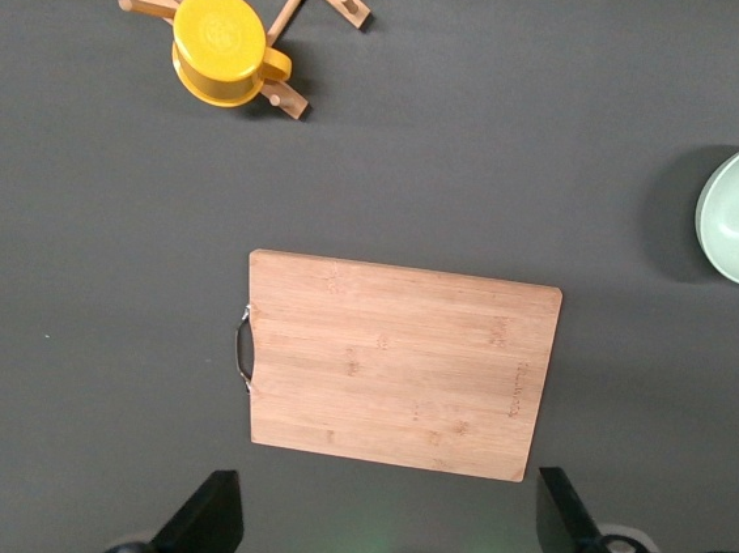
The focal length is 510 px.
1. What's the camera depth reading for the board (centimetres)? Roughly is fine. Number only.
56
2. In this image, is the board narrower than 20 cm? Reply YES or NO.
NO
